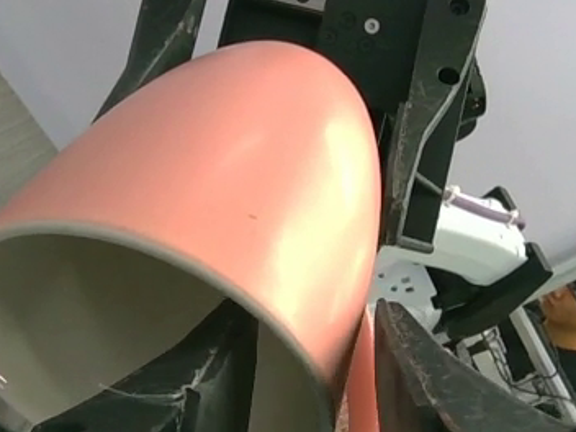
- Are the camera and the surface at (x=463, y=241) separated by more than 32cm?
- Yep.
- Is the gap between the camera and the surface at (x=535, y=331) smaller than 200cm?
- Yep.
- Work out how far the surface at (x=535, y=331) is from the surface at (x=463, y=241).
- It's about 52.9cm.
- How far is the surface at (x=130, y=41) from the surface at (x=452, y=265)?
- Looks like 48.4cm.
